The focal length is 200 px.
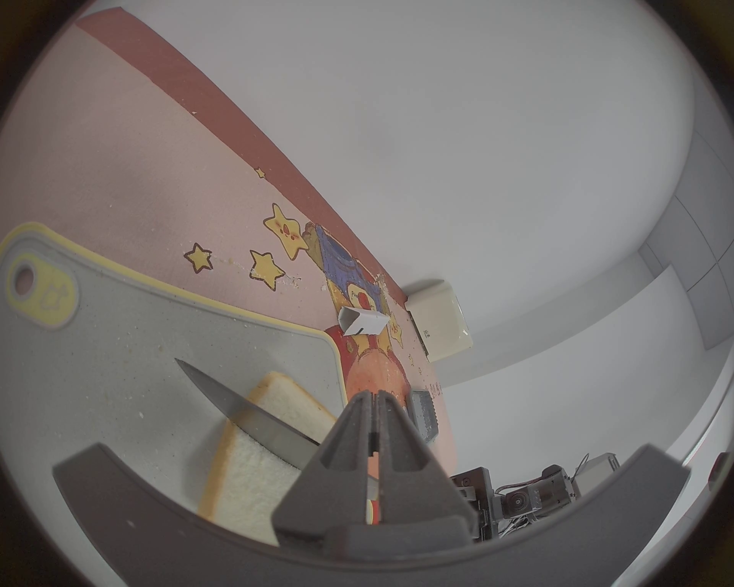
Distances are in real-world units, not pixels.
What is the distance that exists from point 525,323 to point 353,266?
57.12 inches

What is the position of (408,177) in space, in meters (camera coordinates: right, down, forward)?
(0.078, -0.227, 0.348)

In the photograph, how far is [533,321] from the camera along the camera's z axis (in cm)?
116.4

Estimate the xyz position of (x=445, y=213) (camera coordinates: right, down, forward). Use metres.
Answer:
(0.187, -0.195, 0.440)

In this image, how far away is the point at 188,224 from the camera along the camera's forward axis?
0.102 metres

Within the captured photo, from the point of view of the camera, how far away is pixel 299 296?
19.0cm

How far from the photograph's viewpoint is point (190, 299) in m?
0.092

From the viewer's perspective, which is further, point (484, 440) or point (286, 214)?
point (484, 440)

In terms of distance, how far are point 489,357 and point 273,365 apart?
1506mm

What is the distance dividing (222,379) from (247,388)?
0.055ft

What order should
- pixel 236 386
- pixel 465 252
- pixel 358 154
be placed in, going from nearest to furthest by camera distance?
pixel 236 386, pixel 358 154, pixel 465 252

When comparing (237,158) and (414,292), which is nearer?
(237,158)

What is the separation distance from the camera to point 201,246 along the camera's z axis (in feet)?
0.358

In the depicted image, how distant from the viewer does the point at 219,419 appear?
7.9 centimetres

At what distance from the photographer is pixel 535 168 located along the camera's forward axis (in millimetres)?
339

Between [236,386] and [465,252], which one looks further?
[465,252]

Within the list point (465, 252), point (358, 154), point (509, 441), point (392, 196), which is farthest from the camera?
point (509, 441)

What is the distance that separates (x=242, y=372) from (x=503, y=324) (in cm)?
159.0

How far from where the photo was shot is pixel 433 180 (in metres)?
0.361

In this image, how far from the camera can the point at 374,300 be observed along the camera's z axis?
0.388m

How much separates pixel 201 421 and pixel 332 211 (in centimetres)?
37.8

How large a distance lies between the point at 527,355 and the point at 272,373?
61.62 inches

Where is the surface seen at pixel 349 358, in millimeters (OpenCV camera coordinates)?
(-21, 74, 227)
